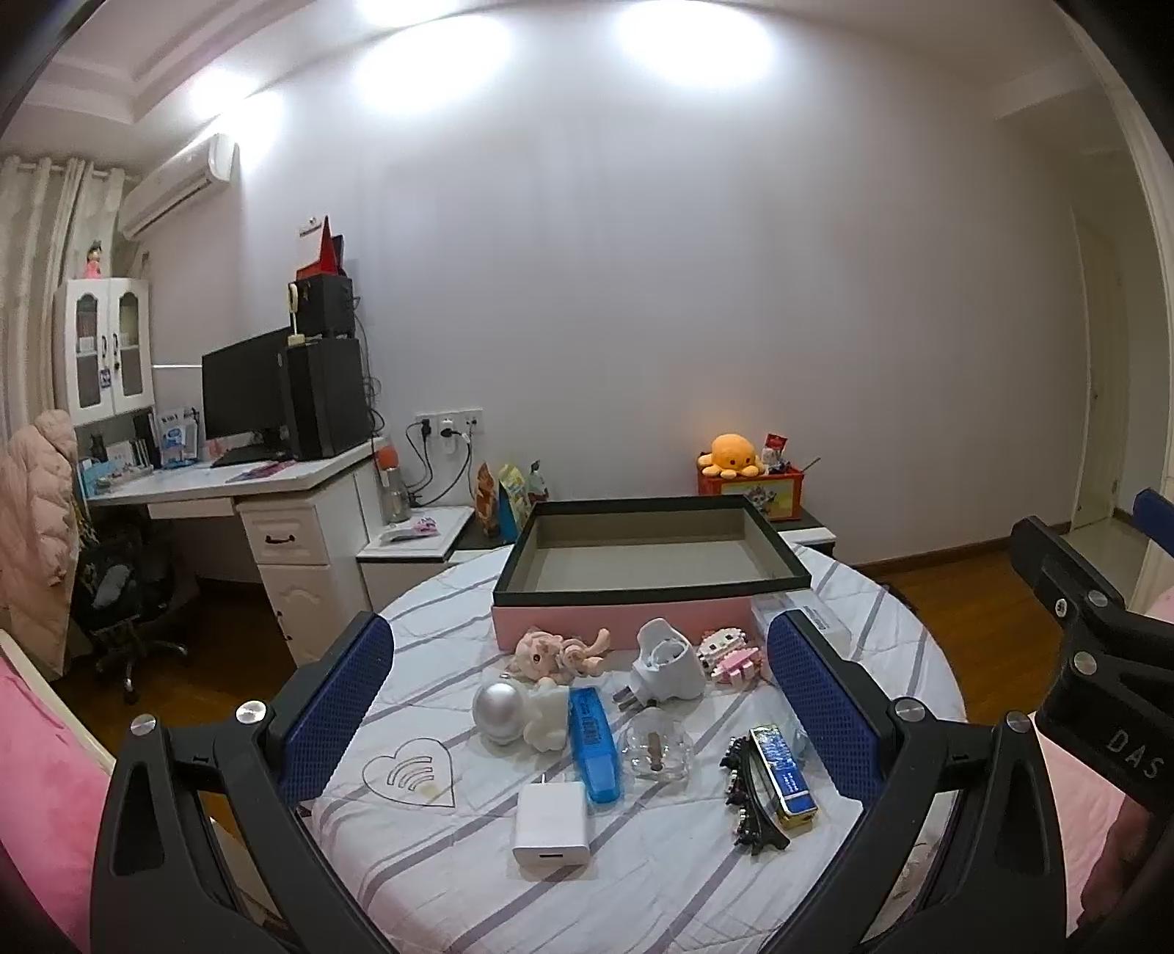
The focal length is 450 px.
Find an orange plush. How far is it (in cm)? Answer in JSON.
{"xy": [731, 455], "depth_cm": 133.3}
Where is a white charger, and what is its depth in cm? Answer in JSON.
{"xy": [552, 809], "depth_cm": 20.0}
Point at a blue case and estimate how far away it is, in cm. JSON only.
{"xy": [593, 743], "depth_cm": 25.6}
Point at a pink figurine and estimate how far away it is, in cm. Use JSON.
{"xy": [544, 654], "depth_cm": 32.1}
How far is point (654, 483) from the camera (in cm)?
157.2
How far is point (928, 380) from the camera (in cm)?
141.5
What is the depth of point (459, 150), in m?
1.254
